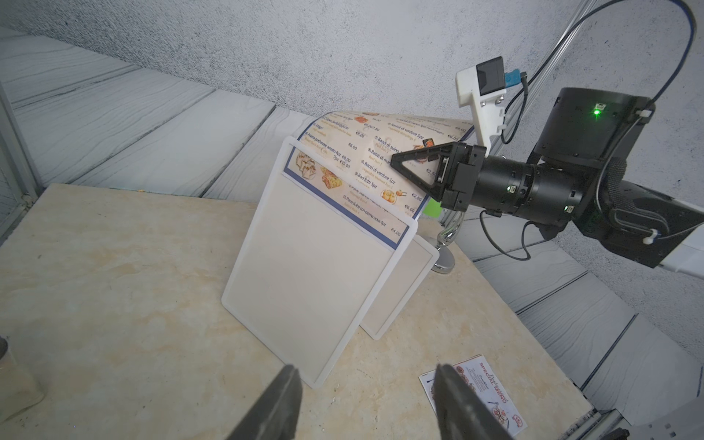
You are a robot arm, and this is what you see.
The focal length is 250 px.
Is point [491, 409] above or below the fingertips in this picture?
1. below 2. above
1
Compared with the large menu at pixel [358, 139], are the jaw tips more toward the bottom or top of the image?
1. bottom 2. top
1
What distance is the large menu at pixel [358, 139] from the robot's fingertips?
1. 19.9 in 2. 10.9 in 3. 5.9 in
2
